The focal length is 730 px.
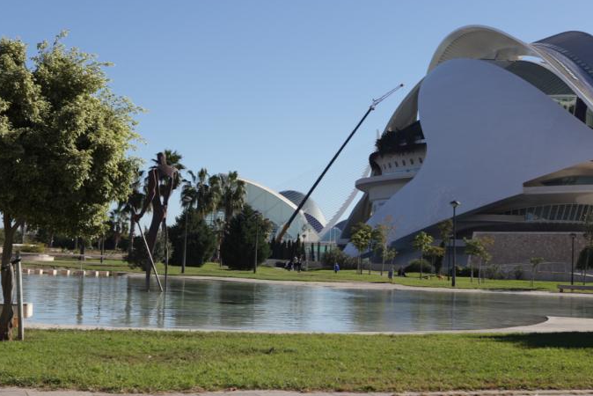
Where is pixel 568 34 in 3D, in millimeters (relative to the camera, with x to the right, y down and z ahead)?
(27046, -16209, 72122)

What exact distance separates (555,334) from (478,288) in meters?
25.7

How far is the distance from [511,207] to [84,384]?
6702cm

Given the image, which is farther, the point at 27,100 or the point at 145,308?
the point at 145,308

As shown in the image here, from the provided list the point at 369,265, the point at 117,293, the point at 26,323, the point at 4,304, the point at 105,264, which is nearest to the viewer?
the point at 4,304

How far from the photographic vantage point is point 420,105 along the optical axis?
76656 mm

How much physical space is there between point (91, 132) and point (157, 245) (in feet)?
104

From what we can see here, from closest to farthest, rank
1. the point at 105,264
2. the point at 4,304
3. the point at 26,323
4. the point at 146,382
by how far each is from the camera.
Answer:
the point at 146,382 < the point at 4,304 < the point at 26,323 < the point at 105,264

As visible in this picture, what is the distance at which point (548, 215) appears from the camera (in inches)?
2696

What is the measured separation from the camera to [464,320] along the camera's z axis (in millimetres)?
18658

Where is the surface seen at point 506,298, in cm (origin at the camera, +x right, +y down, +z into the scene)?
(907, 435, 3145)

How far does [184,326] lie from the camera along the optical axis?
47.1ft

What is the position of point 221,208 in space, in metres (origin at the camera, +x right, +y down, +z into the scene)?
(-7.21, 0.97, 69.95)

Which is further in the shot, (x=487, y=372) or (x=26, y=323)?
(x=26, y=323)

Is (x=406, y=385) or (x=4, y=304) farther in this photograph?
(x=4, y=304)

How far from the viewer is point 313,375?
8.62 metres

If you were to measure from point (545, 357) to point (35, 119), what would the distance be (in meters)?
8.29

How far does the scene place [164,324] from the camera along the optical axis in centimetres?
1474

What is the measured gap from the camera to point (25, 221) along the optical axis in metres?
11.5

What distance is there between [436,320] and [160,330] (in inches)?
319

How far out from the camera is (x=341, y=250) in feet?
254

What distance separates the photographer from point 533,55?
238 ft

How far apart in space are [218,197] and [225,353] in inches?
2173
